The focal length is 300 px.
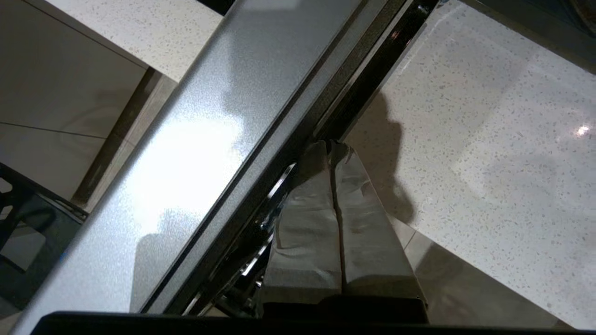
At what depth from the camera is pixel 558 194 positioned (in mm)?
316

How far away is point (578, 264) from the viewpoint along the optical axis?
311 mm

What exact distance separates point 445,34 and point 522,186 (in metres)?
0.189

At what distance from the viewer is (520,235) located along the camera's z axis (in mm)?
320

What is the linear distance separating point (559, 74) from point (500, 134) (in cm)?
8.6

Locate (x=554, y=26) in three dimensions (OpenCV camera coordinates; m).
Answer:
(0.231, -0.128, 0.267)

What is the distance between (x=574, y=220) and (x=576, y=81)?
14.9cm

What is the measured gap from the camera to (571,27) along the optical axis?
25.8 centimetres

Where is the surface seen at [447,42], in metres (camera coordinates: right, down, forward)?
(0.167, -0.142, 0.334)

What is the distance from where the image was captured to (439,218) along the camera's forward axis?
0.334 m

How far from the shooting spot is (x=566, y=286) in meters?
0.312

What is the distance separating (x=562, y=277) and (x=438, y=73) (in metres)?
0.255

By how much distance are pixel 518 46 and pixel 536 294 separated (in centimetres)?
26.9

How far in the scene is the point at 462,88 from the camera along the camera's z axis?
332 mm

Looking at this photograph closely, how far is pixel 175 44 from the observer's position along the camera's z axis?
1.270ft

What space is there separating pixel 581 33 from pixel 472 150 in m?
0.132

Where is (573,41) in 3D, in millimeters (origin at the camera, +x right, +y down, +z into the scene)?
(250, -115, 269)

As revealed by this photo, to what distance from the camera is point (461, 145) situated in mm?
331
